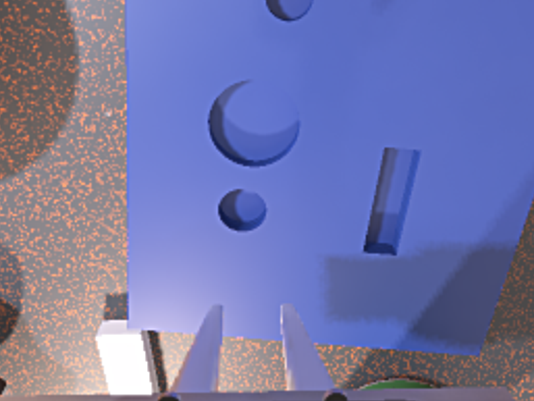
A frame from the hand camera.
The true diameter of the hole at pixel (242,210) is 18 millimeters.
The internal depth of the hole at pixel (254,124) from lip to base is 6 millimeters.
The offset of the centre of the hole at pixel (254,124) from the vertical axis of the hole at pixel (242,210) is 34 millimeters.
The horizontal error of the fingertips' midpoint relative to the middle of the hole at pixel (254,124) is 45 millimeters.
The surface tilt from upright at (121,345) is 88°.
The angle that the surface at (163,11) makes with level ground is 0°.
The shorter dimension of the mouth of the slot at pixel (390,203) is 14 millimeters.
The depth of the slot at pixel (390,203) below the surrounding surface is 9 millimeters.
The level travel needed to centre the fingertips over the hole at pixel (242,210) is 11 millimeters.
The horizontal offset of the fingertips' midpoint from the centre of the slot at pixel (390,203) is 53 millimeters.
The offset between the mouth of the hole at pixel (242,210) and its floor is 8 millimeters.
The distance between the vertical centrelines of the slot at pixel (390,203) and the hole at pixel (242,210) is 56 millimeters.
